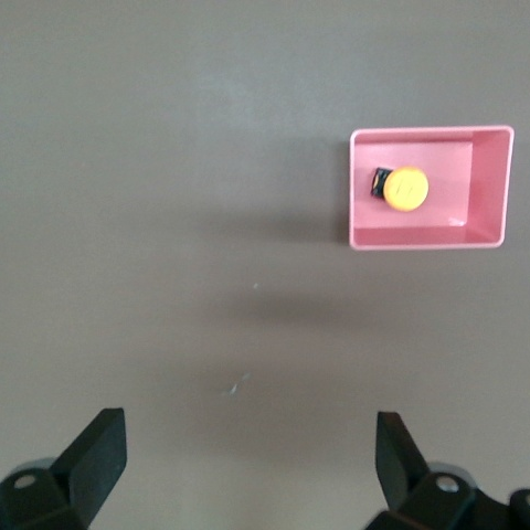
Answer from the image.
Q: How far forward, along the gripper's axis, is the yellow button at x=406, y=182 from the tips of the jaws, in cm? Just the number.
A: 22.1
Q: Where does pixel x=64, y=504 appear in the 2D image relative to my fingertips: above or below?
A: below
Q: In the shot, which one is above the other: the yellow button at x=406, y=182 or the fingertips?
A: the yellow button at x=406, y=182
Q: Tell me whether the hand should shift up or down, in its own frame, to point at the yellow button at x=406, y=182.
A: up
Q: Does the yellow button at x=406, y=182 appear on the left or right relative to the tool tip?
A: right
